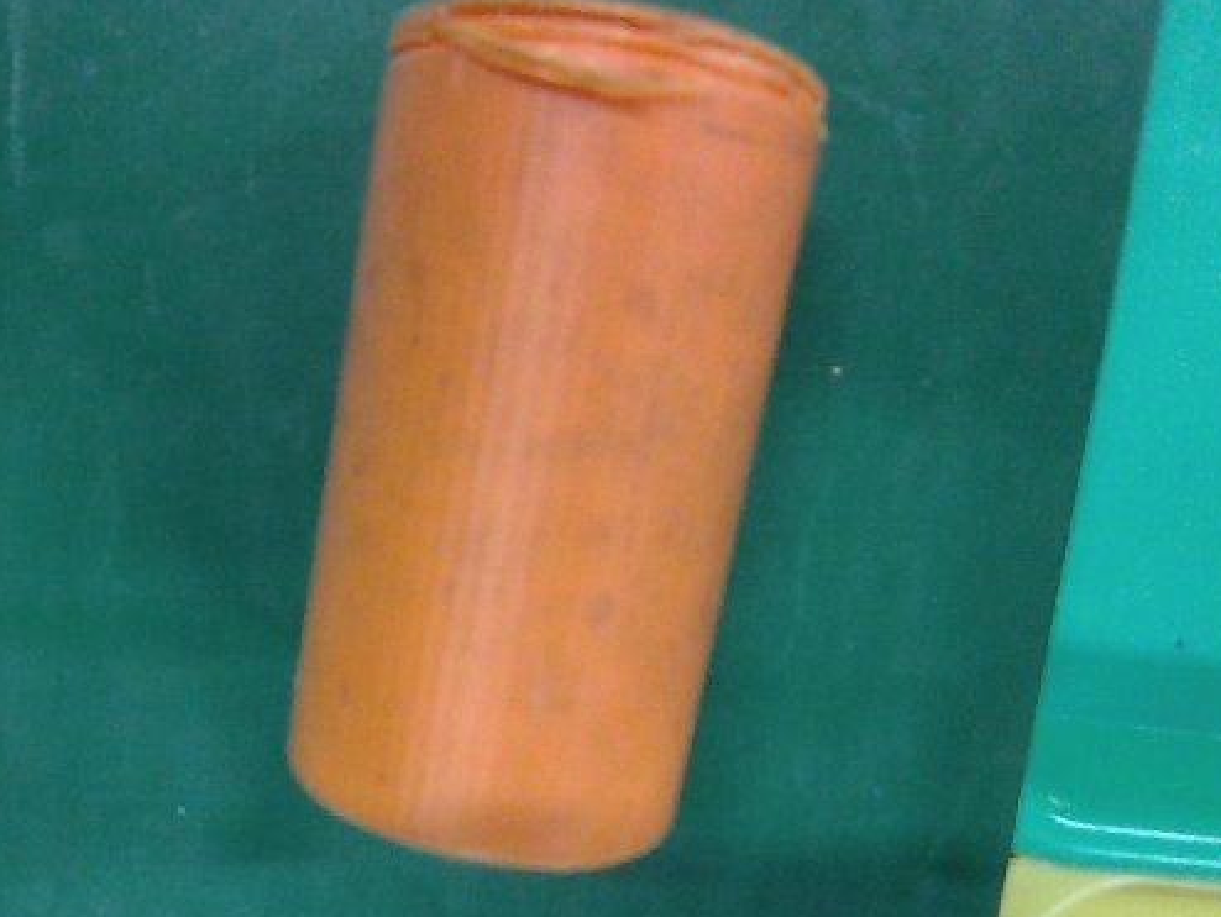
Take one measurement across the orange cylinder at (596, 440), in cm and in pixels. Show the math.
Physical size ≈ 4.6 cm
Edges: (338, 392), (746, 469)
Size in the image = √((746 − 338)² + (469 − 392)²) = 415 px
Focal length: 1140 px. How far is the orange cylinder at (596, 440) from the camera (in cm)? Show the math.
Depth = focal length × physical size / size in the image = 1140 × 4.6 / 415 = 12.6 cm
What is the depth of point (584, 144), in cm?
10.8
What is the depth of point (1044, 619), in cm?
15.1
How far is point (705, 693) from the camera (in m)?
0.153
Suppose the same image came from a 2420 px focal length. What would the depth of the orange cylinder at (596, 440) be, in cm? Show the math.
Depth = focal length × physical size / size in the image = 2420 × 4.6 / 415 = 26.8 cm
